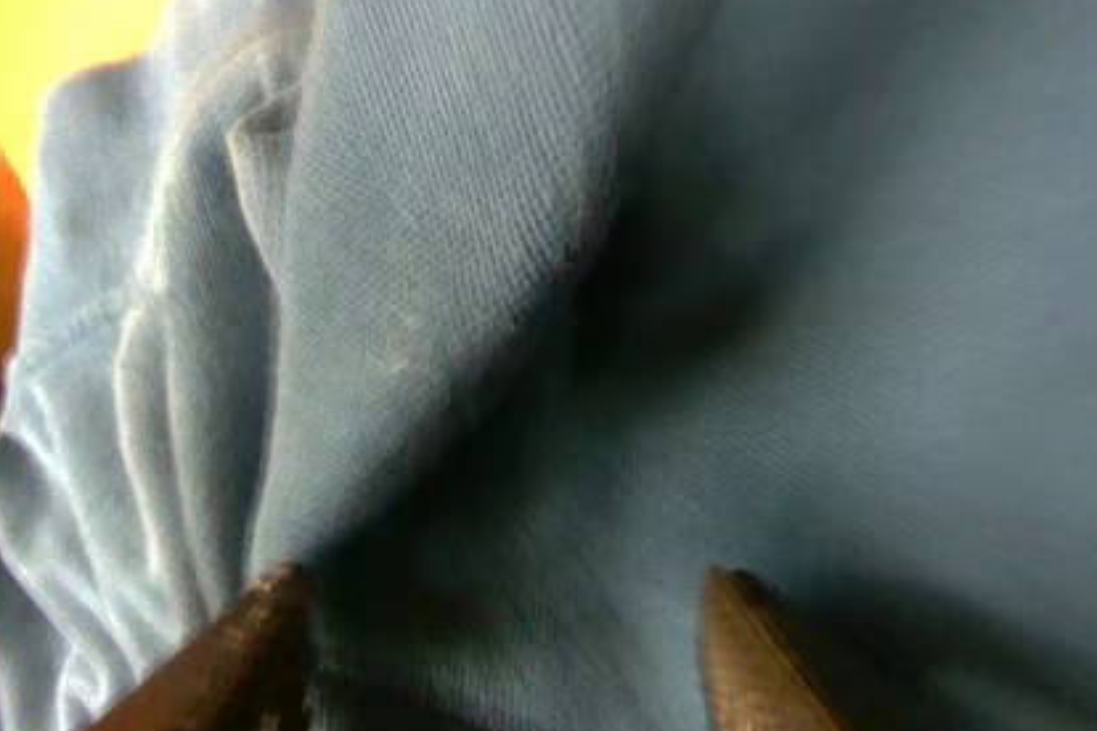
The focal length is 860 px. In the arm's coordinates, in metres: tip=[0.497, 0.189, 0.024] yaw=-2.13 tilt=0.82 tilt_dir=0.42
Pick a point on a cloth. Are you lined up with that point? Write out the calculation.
Cloth: at (751, 210)
Where the gripper would land, going straight down: (634, 562)
Offset right in the picture ≈ 0.014 m
Offset up in the picture ≈ 0.045 m
Picture right, in the arm's axes = (cos(yaw), sin(yaw)) = (cos(-2.13), sin(-2.13)) = (-0.531, -0.848)
Picture up, in the arm's axes = (-sin(yaw), cos(yaw)) = (0.848, -0.531)
Move = offset right × picture right + offset up × picture up = 0.014 × (-0.531, -0.848) + 0.045 × (0.848, -0.531) = (0.031, -0.036) m
Target = tip + move = (0.497, 0.189) + (0.031, -0.036) = (0.528, 0.153) m
Length of the move = √(0.031² + (-0.036)²) = 0.048 m
Lined up (within 0.02 m)? 0.048 ≥ 0.02, so no
